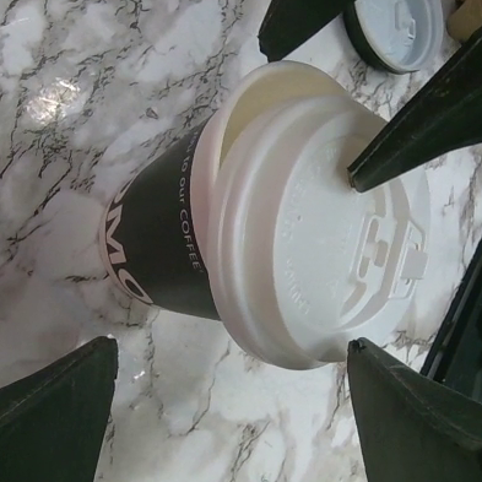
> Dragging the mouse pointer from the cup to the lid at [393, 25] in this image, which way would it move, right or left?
right
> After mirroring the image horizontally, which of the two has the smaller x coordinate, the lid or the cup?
the lid
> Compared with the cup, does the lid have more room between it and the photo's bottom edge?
yes
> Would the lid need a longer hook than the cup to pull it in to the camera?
yes
